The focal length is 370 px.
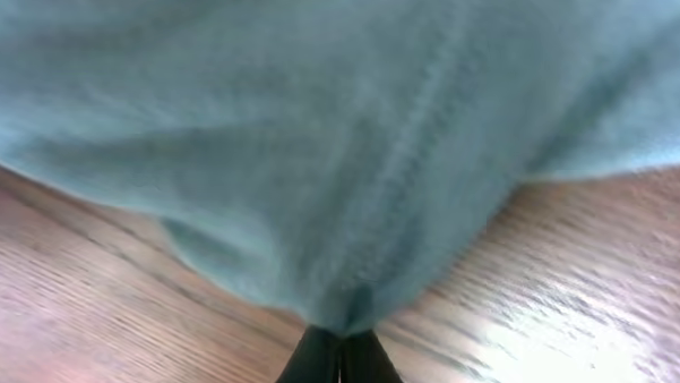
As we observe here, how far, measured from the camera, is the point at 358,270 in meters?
0.09

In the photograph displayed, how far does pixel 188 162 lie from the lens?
0.309 ft

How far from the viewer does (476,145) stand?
0.07m

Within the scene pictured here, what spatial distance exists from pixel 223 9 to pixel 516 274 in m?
0.09

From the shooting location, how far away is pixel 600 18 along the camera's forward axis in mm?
62

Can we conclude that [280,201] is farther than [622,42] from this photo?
Yes

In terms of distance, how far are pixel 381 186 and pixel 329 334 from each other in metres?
0.03

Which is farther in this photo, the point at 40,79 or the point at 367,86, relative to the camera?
the point at 40,79

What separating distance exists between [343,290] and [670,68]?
0.253 feet

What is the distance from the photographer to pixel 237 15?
0.08 m

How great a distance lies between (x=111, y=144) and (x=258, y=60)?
5.0 centimetres

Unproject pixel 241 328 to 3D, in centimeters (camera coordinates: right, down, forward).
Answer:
(-2.9, 4.1, 10.9)

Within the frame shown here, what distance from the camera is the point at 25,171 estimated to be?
111mm

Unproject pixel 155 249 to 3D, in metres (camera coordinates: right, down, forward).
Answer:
(-0.055, 0.017, 0.109)

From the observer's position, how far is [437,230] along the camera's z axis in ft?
0.27

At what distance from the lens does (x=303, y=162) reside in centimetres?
8.6

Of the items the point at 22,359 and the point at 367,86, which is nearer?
the point at 367,86

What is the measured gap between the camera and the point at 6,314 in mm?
140

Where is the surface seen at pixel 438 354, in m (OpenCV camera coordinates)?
(0.025, 0.041, 0.093)

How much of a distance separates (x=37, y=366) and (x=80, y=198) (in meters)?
0.09

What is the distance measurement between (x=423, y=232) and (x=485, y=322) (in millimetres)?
28

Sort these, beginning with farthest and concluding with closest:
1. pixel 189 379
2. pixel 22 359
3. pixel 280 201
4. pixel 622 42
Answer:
pixel 22 359
pixel 189 379
pixel 280 201
pixel 622 42

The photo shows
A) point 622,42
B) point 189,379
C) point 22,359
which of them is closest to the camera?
point 622,42
